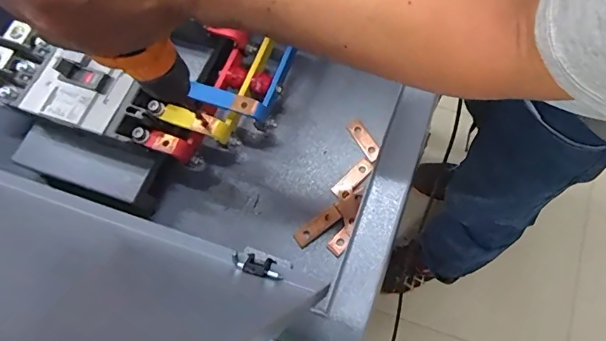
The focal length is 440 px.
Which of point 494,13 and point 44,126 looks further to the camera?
point 44,126

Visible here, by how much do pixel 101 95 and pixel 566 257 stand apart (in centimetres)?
117.6

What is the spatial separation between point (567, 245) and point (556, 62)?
1.153 meters

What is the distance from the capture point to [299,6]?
252 mm

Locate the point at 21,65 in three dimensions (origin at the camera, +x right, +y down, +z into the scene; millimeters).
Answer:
(-322, -125, 563)

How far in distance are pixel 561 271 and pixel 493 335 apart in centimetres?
25.5

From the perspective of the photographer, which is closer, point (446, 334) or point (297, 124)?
point (297, 124)

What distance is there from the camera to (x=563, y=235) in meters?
1.159

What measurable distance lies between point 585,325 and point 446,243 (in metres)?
0.568

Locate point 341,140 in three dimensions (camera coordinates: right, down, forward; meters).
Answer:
(0.052, -0.040, 0.563)

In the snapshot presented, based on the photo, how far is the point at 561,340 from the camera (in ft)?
3.436

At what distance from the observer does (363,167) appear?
0.544m

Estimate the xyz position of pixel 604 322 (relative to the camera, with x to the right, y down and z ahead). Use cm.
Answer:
(77.6, 39.1, 104.9)

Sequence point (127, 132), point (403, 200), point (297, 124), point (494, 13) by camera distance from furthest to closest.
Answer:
point (297, 124) > point (127, 132) > point (403, 200) > point (494, 13)

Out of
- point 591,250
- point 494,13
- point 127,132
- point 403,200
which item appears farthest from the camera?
point 591,250

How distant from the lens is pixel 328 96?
1.914ft

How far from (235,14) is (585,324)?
3.950ft

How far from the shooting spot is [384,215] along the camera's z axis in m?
0.380

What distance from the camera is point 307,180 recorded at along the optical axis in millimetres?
558

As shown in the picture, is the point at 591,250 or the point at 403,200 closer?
the point at 403,200

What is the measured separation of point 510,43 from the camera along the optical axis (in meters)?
0.237

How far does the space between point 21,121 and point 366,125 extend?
17.71 inches

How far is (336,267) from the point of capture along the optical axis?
51.2cm
